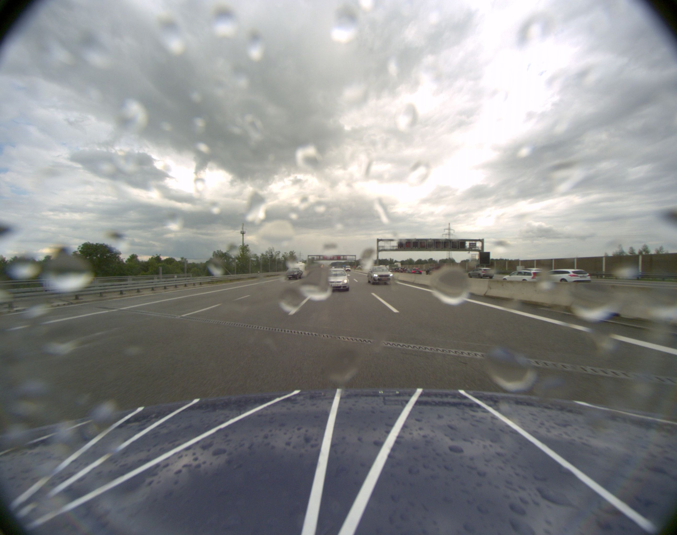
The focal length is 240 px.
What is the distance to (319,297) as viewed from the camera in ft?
43.3

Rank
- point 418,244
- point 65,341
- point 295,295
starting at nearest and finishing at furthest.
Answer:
point 65,341 → point 295,295 → point 418,244

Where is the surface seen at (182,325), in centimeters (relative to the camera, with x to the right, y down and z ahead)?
(-482, 170, 728)

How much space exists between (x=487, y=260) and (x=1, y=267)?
123m

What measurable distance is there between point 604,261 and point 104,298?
52632 millimetres

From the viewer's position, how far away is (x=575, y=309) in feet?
23.6

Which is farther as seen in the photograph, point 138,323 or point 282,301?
point 282,301

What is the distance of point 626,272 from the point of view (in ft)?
95.8

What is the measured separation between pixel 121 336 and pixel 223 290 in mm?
13643

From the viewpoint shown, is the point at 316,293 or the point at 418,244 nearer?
the point at 316,293

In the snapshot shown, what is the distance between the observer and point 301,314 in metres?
8.61

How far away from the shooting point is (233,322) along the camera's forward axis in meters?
7.52

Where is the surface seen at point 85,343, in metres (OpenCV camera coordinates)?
(-6.09, 1.74, 5.68)

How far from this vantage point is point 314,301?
11591mm

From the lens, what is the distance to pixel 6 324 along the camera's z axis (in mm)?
8147

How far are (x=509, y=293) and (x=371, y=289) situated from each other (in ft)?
26.0

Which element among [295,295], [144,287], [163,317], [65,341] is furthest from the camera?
[144,287]

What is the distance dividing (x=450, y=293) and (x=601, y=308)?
6.64m

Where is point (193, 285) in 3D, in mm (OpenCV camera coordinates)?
(-14709, 1586, 23898)

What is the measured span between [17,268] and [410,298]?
8416cm

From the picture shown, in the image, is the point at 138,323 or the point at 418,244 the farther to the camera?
the point at 418,244

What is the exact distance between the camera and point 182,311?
9.73 metres

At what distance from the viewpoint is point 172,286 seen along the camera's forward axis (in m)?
22.2
